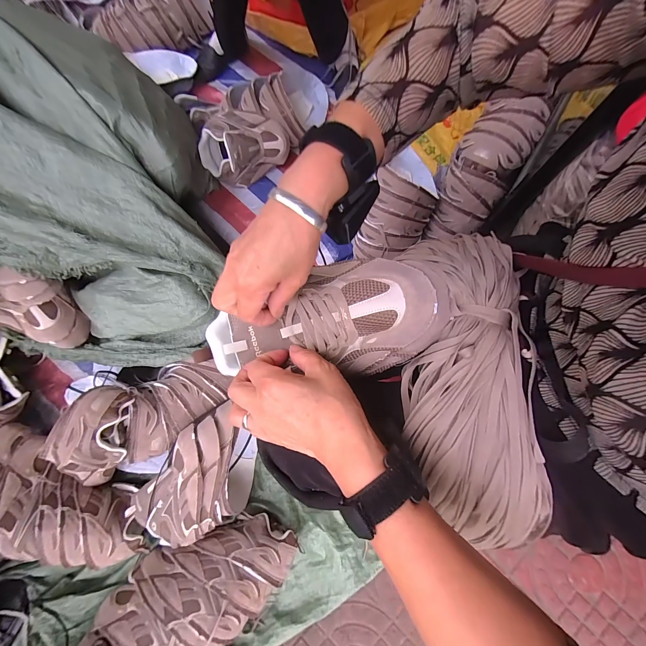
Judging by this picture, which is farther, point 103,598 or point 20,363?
point 20,363

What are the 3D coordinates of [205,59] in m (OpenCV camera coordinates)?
(-0.417, -0.938, 1.015)

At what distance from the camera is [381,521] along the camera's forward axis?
184 millimetres

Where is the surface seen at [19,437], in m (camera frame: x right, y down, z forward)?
(-0.700, 0.265, 0.659)

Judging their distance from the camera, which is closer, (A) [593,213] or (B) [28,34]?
(A) [593,213]

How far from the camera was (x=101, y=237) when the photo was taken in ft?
1.97

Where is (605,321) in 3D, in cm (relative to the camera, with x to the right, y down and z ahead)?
(18.4, -0.1, 18.6)

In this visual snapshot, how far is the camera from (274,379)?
23.2 cm

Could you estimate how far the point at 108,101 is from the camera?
1.968 ft

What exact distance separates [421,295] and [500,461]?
0.17 meters

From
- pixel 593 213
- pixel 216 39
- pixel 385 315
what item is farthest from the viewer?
pixel 216 39

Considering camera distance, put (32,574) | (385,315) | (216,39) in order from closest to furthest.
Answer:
(385,315), (32,574), (216,39)

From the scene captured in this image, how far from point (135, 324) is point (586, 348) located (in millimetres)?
734

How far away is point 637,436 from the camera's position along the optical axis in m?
0.15

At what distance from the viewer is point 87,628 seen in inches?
24.95

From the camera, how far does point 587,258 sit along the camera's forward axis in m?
0.20

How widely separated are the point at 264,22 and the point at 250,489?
1518 mm

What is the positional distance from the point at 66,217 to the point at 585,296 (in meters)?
0.83

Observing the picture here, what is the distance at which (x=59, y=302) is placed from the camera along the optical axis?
65.5 centimetres

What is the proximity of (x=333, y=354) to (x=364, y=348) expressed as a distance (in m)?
0.04

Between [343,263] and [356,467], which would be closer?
[356,467]

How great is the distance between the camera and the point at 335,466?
213 mm

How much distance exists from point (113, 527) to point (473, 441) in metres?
0.71
